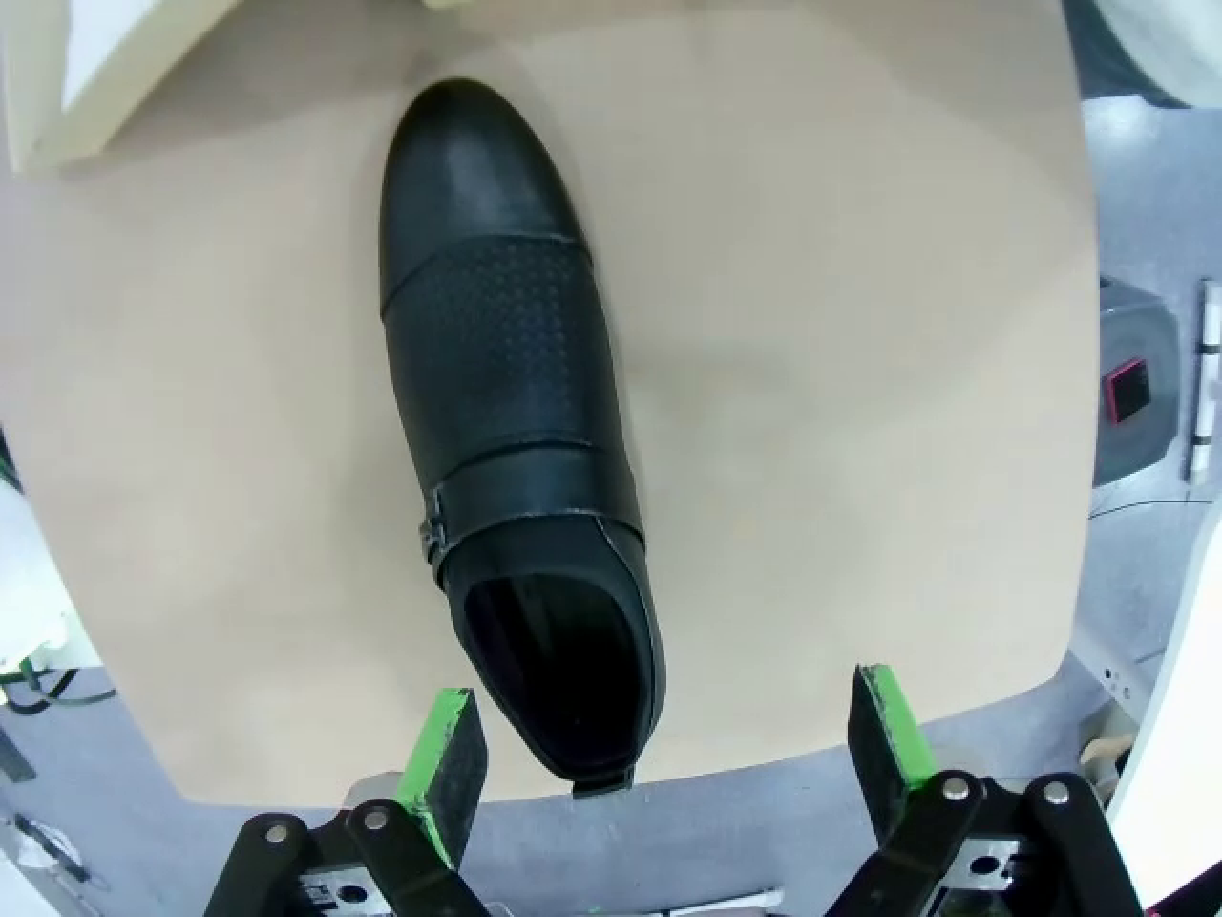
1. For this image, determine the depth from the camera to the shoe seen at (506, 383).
About 8.7 inches.
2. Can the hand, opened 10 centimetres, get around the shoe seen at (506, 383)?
Yep
